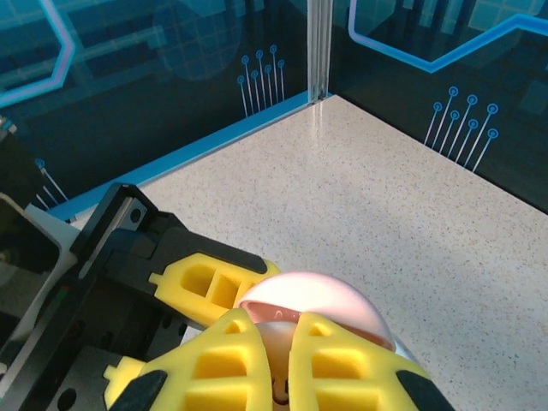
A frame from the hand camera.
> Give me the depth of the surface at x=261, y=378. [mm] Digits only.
61
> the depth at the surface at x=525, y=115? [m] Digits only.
0.515
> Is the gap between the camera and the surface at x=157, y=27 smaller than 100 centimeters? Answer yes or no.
Yes
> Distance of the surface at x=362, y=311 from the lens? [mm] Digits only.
93
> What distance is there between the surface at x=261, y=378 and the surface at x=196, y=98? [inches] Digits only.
28.2
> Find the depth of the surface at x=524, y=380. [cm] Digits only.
39.5
